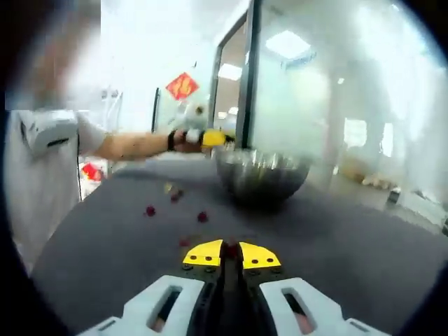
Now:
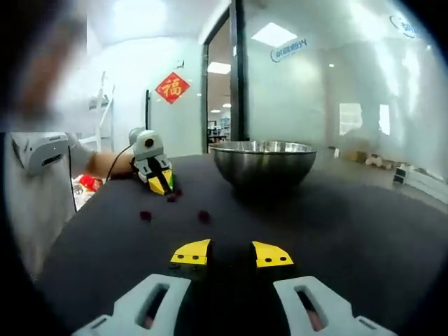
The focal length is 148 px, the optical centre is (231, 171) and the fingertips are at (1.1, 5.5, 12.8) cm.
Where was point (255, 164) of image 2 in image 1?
[253, 173]
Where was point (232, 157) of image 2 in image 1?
[232, 163]
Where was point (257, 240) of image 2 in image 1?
[244, 241]
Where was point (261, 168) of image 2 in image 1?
[258, 177]
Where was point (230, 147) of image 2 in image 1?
[232, 154]
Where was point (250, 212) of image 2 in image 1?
[245, 217]
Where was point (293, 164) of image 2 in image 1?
[288, 176]
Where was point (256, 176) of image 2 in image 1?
[253, 184]
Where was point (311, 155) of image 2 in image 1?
[304, 170]
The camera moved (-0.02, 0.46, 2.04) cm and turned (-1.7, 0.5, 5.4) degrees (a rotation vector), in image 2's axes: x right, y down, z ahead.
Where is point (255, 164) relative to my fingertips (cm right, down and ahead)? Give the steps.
Same point in image 1: (253, 173)
Lens distortion: small
Without the rotation = (253, 173) rotated by (1.7, -0.5, -5.4) degrees = (252, 167)
Disparity in x = 252 − 255 = -3 px, too small to triangulate
Depth by eye ≈ 19.2 cm
Right of the camera = (x − centre x) × depth ÷ focal length = (255 − 231) × 19.2 ÷ 148 = 3.1 cm
Down from the camera = (y − centre y) × depth ÷ focal length = (164 − 171) × 19.2 ÷ 148 = -0.9 cm
Offset = (right, down, depth) − fingertips = (3.1, -0.9, 19.2) − (1.1, 5.5, 12.8) = (2.0, -6.4, 6.4) cm
Between the fingers? no
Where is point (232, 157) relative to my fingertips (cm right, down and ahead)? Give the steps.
Same point in image 1: (232, 163)
Lens distortion: small
Without the rotation = (232, 163) rotated by (1.7, -0.5, -5.4) degrees = (230, 159)
Disparity in x = 230 − 232 = -2 px, too small to triangulate
Depth by eye ≈ 20.3 cm
Right of the camera = (x − centre x) × depth ÷ focal length = (232 − 231) × 20.3 ÷ 148 = 0.1 cm
Down from the camera = (y − centre y) × depth ÷ focal length = (157 − 171) × 20.3 ÷ 148 = -1.9 cm
Offset = (right, down, depth) − fingertips = (0.1, -1.9, 20.3) − (1.1, 5.5, 12.8) = (-1.0, -7.4, 7.5) cm
Between the fingers? no
